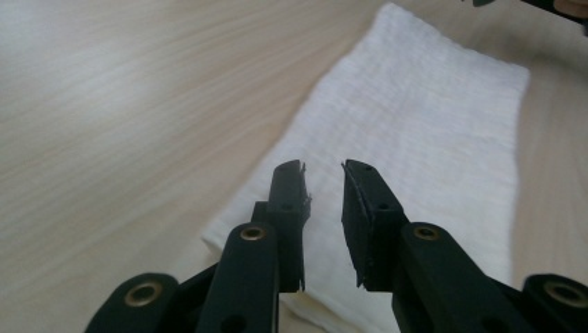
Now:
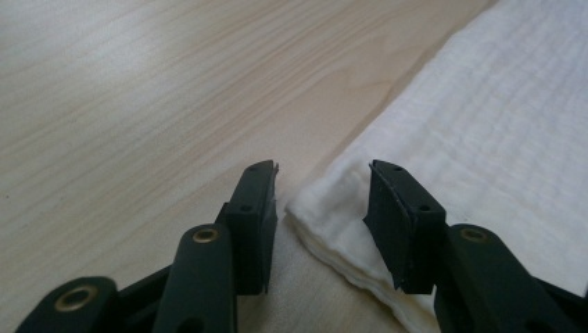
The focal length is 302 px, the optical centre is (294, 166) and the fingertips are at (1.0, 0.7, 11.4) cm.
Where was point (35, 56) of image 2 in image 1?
[32, 102]
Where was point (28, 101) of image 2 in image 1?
[23, 138]
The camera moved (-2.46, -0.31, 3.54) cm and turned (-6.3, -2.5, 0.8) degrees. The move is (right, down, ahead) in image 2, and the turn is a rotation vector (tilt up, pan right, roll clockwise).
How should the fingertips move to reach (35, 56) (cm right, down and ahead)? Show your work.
Same point in image 1: (32, 102)
Lens distortion: small
With the camera's turn undone = (32, 102) rotated by (6.3, 2.5, -0.8) degrees = (46, 73)
Shift in y = 73 - 56 = 17 px
Pixels from centre = 73 - 166 = -93 px
Depth = (focal length * move down - pixels from centre * move ahead) / shift = (302 * (-0.31) - (-93) * 3.54) / 17 = (-93.62 - (-329.22)) / 17 = 235.6 / 17 = 13.9 cm
Right of the camera ~ -12.1 cm
Down from the camera ~ -5.1 cm
Offset = (right, down, depth) - fingertips = (-12.1, -5.1, 13.9) - (1.0, 0.7, 11.4) = (-13.1, -5.8, 2.5) cm
Between the fingers? no
